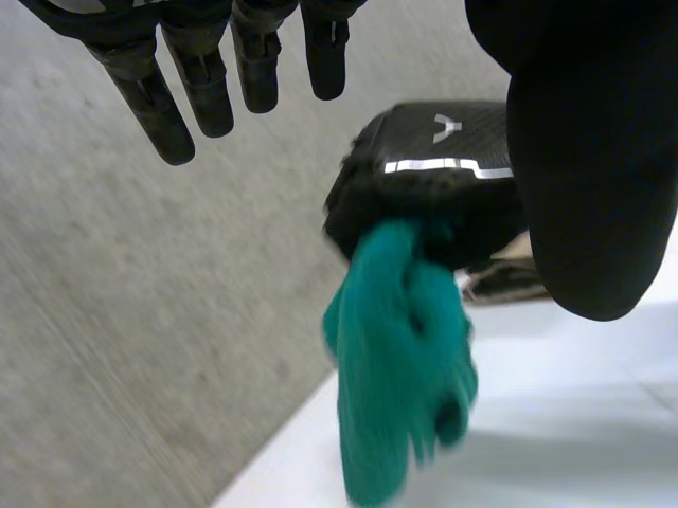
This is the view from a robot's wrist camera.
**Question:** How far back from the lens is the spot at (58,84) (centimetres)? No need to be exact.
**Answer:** 58 centimetres

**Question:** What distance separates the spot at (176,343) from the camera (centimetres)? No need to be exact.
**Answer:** 60 centimetres

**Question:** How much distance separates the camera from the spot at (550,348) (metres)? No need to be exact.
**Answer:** 0.48 metres

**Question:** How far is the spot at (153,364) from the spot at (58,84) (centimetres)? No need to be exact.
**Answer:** 41 centimetres

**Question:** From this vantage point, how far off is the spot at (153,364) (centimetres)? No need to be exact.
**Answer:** 57 centimetres

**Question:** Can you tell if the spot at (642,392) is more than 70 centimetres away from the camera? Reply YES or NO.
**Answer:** NO

